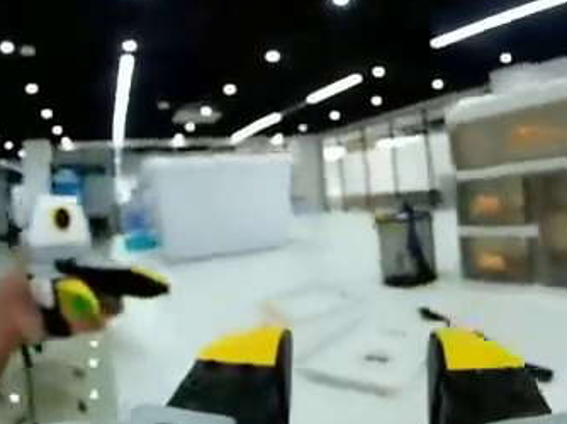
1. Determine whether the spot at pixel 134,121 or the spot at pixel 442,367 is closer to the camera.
the spot at pixel 442,367
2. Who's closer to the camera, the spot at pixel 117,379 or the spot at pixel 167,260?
the spot at pixel 117,379
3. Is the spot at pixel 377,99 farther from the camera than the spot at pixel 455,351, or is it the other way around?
the spot at pixel 377,99
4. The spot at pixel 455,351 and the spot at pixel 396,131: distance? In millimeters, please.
approx. 6011 mm
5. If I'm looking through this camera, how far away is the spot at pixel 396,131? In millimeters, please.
approx. 5652 mm
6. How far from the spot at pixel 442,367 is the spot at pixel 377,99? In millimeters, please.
approx. 5860 mm
